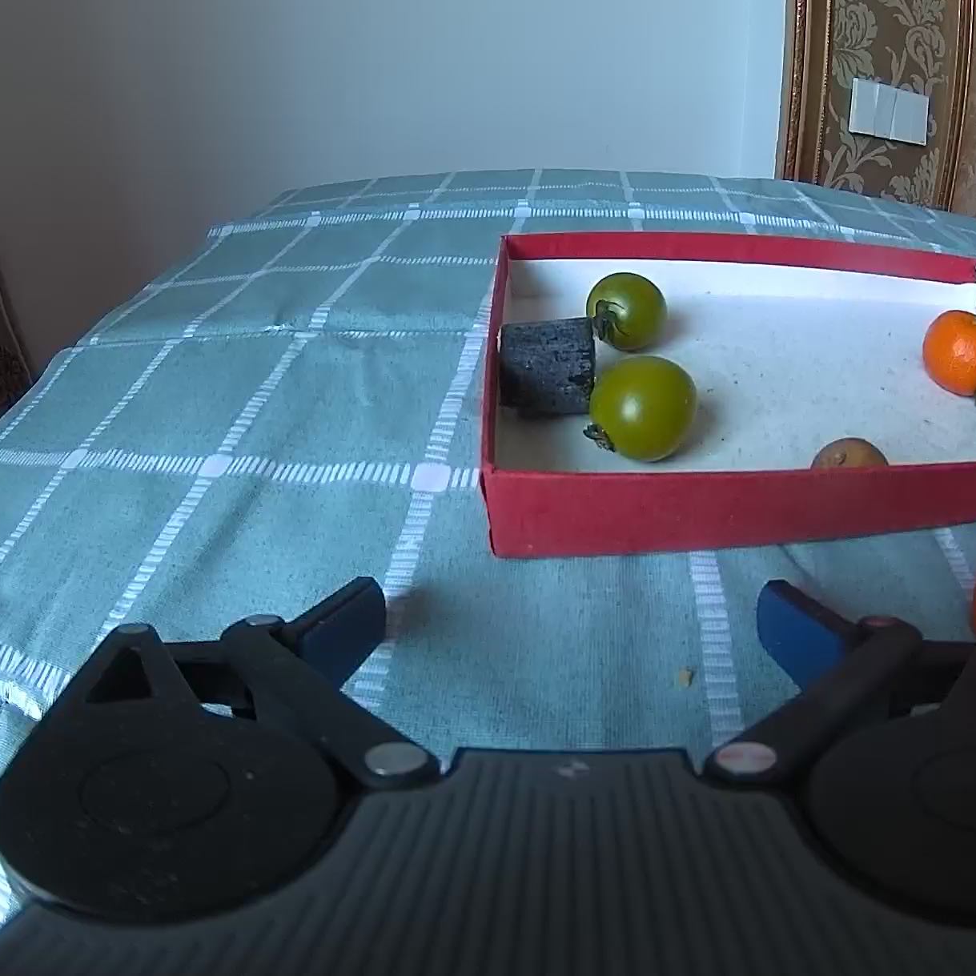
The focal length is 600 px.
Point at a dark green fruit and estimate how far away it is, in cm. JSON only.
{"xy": [644, 399], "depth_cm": 18.5}
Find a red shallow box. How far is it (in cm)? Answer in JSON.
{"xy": [796, 338], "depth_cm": 28.0}
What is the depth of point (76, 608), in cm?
14.2
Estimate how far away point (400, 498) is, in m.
0.194
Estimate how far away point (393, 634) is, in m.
0.152
